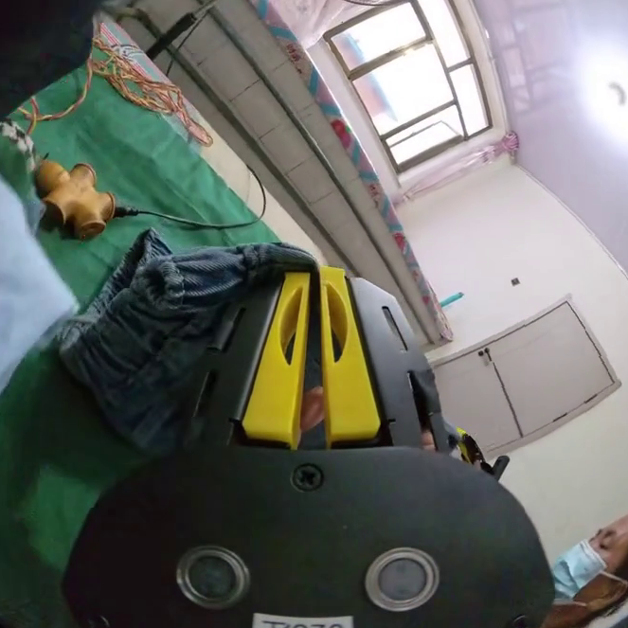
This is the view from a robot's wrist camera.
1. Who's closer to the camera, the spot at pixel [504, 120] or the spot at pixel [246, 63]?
Closer: the spot at pixel [246, 63]
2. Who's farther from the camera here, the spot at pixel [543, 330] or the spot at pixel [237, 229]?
It's the spot at pixel [543, 330].
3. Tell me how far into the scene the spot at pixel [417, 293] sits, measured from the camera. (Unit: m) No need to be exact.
Roughly 2.5 metres.
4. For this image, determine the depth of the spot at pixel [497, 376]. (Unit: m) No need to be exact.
It's 2.8 metres away.
